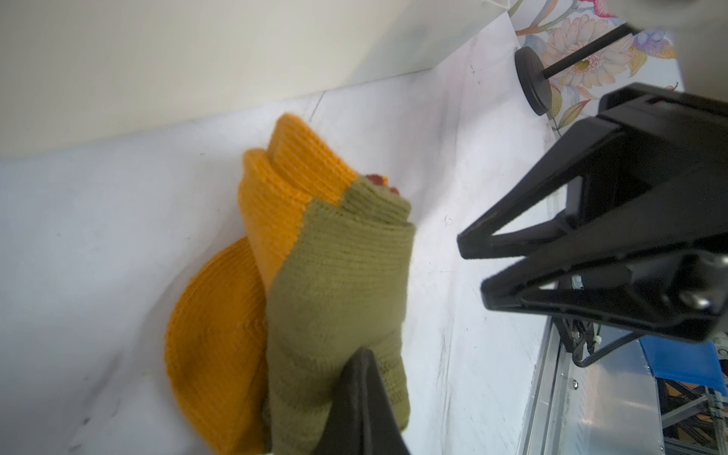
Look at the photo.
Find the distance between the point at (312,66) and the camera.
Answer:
I'd estimate 11.7cm.
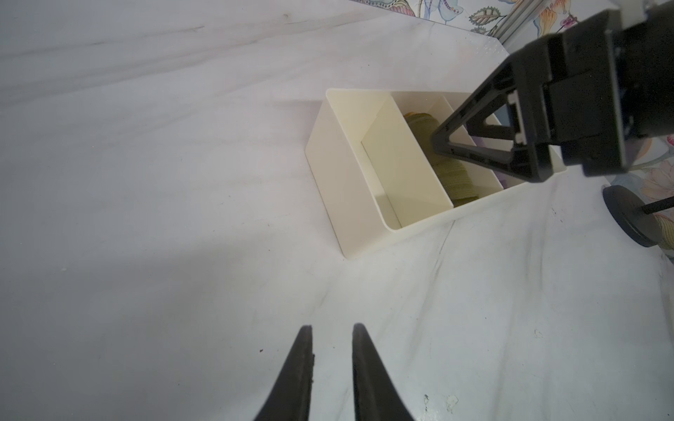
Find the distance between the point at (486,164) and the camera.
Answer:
I'd estimate 16.0cm.
